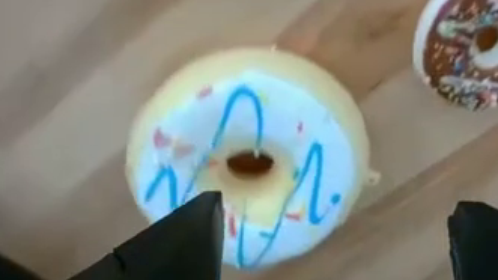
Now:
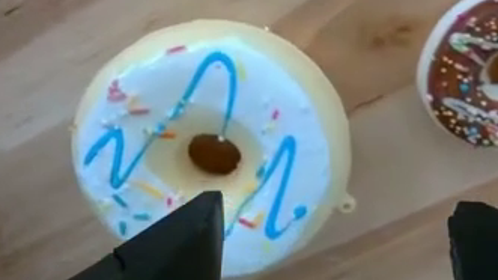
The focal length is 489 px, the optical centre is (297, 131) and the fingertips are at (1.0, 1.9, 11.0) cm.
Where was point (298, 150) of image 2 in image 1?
[325, 151]
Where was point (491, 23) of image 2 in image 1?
[472, 8]
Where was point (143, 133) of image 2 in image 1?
[191, 166]
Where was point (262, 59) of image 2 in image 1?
[280, 84]
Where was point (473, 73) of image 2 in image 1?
[463, 51]
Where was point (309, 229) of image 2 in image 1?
[345, 208]
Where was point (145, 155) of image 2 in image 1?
[196, 183]
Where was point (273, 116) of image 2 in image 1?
[298, 129]
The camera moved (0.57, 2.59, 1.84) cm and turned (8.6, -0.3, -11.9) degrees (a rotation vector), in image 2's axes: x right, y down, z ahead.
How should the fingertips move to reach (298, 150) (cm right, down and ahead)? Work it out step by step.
In image 1: (325, 151)
Lens distortion: small
Without the rotation = (325, 151) rotated by (-8.6, 0.3, 11.9) degrees = (316, 231)
Shift in y = 231 - 150 = 81 px
Pixels from centre = 231 - 131 = 100 px
Depth = (focal length · move down - pixels from centre · move ahead) / shift = (489 · 2.59 - 100 · 1.84) / 81 = (1266.51 - 184) / 81 = 1082.51 / 81 = 13.4 cm
Right of the camera = (x - centre x) · depth / focal length = (298 - 297) · 13.4 / 489 = 0.0 cm
Down from the camera = (y - centre y) · depth / focal length = (150 - 131) · 13.4 / 489 = 0.5 cm
From the fingertips = (right, down, depth) - fingertips = (0.0, 0.5, 13.4) - (1.0, 1.9, 11.0) = (-1.0, -1.4, 2.4) cm
Would closing now pinch that exact spot? no
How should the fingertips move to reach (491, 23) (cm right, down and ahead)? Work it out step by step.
In image 1: (472, 8)
Lens distortion: small
Without the rotation = (472, 8) rotated by (-8.6, 0.3, 11.9) degrees = (485, 121)
Shift in y = 121 - 23 = 98 px
Pixels from centre = 121 - 131 = -10 px
Depth = (focal length · move down - pixels from centre · move ahead) / shift = (489 · 2.59 - (-10) · 1.84) / 98 = (1266.51 - (-18.4)) / 98 = 1284.91 / 98 = 13.1 cm
Right of the camera = (x - centre x) · depth / focal length = (491 - 297) · 13.1 / 489 = 5.2 cm
Down from the camera = (y - centre y) · depth / focal length = (23 - 131) · 13.1 / 489 = -2.9 cm
From the fingertips = (right, down, depth) - fingertips = (5.2, -2.9, 13.1) - (1.0, 1.9, 11.0) = (4.2, -4.8, 2.1) cm
Would closing now pinch that exact spot? no
